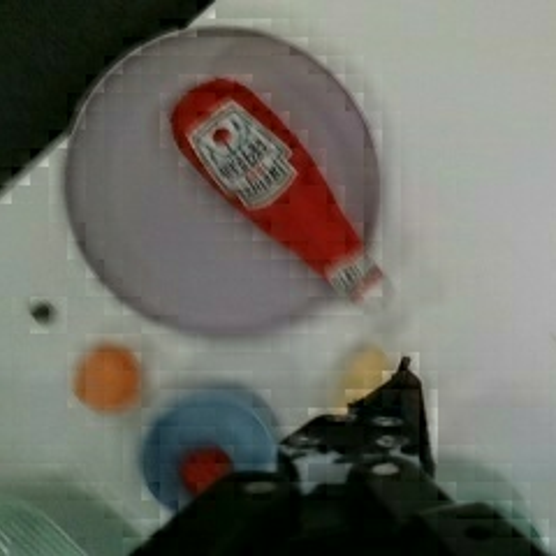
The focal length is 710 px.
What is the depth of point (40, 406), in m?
0.56
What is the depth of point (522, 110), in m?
0.57
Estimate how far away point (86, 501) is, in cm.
55.8
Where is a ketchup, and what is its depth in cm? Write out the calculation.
Position in the image: (237, 144)
Endpoints: (186, 93), (376, 283)
Apparent span = √((376 - 186)² + (283 - 93)²) = 269 px
Actual span ≈ 20.2 cm
Distance = focal length × actual span / apparent span = 710 × 20.2 / 269 = 53.3 cm
